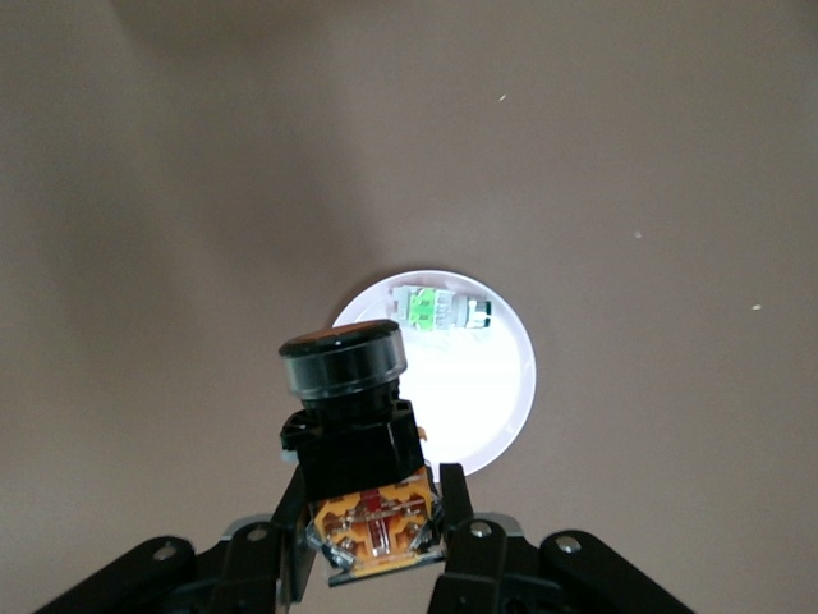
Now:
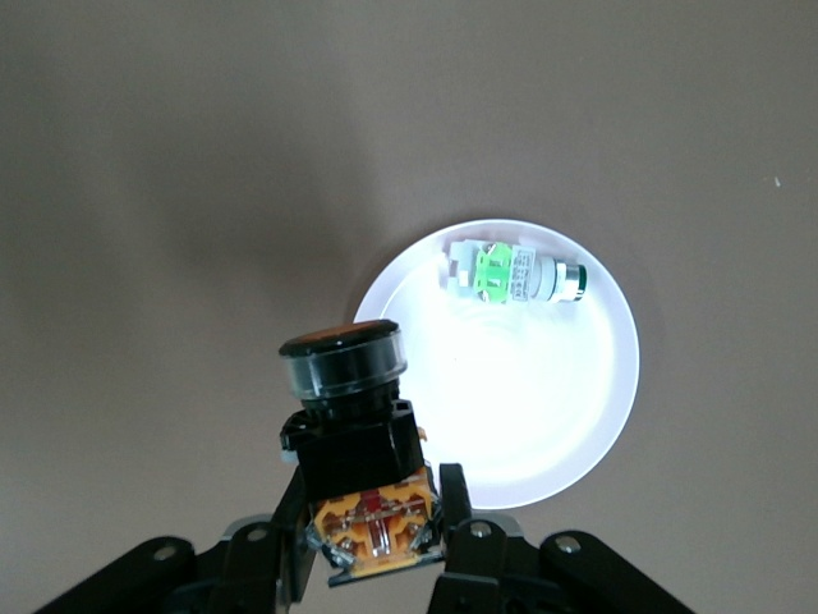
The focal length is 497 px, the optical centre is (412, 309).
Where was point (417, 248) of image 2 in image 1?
[370, 291]
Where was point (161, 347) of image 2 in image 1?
[185, 363]
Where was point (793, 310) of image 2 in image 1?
[652, 332]
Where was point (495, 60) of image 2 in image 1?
[425, 155]
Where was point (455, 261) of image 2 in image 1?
[396, 301]
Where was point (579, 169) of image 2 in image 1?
[489, 231]
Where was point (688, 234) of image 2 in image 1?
[571, 277]
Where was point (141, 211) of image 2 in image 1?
[171, 266]
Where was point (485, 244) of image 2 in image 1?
[416, 289]
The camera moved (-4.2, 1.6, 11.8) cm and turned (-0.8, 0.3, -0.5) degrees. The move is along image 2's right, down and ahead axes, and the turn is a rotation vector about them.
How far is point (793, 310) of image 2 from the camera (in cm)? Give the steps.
Same point in image 1: (652, 332)
Lens distortion: small
Without the rotation = (652, 332) rotated by (0.8, -0.3, 0.5) degrees = (648, 327)
Disparity in x = 648 - 793 = -145 px
Pixels from centre = 648 - 412 = 236 px
Depth = (focal length * move right - pixels from centre * move ahead) / disparity = (497 * (-4.2) - 236 * 11.8) / (-145) = (-2087.4 - 2784.8) / (-145) = -4872.2 / (-145) = 33.6 cm
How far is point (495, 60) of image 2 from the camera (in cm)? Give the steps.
Same point in image 1: (425, 155)
Lens distortion: small
Without the rotation = (425, 155) rotated by (0.8, -0.3, 0.5) degrees = (424, 147)
Disparity in y = 147 - 60 = 87 px
Pixels from centre = 147 - 309 = -162 px
Depth = (focal length * move down - pixels from centre * move ahead) / disparity = (497 * 1.6 - (-162) * 11.8) / 87 = (795.2 - (-1911.6)) / 87 = 2706.8 / 87 = 31.1 cm
